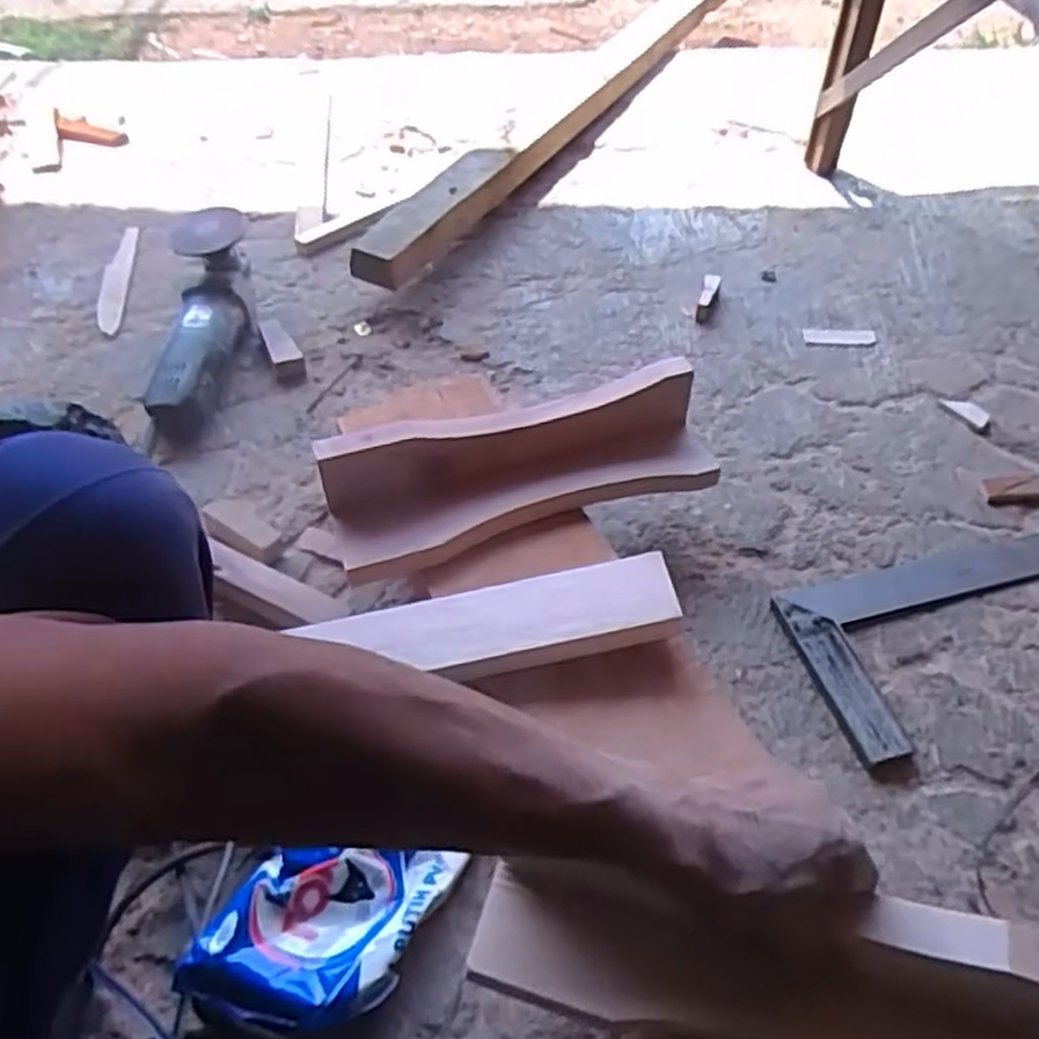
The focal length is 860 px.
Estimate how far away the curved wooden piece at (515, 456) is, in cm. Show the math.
Opposite edges: (330, 516), (687, 426)
Actual size ~ 30.8 cm
Apparent size = sqrt((687 - 330)**2 + (516 - 426)**2) = 368 px
Depth = focal length * actual size / apparent size = 860 * 30.8 / 368 = 72.0 cm
